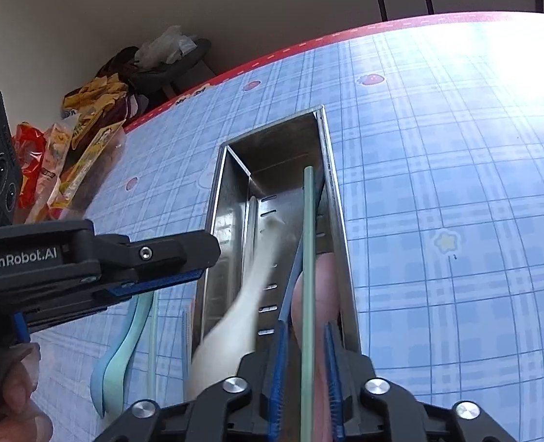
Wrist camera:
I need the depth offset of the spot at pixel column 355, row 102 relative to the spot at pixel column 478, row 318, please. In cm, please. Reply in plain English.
Around 14.7 cm deeper.
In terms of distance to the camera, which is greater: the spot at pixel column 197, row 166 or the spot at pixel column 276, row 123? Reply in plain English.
The more distant is the spot at pixel column 197, row 166.
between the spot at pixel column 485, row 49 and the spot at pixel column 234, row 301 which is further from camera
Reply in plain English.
The spot at pixel column 485, row 49, I'd say.
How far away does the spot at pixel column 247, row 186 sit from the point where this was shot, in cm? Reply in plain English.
Close to 26.4 cm.
